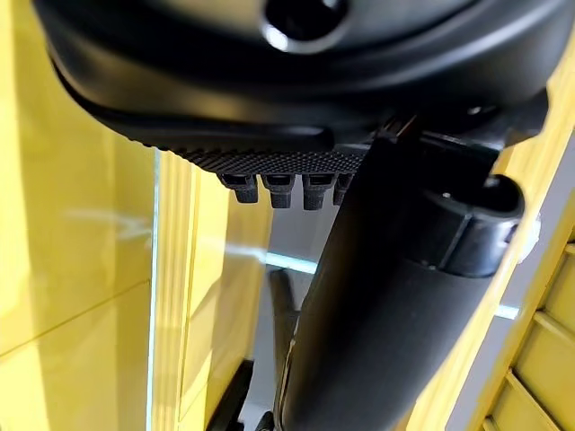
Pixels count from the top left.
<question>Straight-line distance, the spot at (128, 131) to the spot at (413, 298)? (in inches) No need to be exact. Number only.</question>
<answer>3</answer>
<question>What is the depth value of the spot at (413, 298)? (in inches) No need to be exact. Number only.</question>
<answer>3</answer>
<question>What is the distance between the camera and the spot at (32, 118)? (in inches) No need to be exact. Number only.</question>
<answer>17</answer>
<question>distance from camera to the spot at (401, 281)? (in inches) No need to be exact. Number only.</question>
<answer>3</answer>
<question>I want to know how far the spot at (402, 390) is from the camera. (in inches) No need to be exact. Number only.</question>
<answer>3</answer>
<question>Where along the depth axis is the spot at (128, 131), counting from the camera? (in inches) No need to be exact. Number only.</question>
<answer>3</answer>
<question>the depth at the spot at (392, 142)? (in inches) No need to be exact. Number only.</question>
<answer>2</answer>
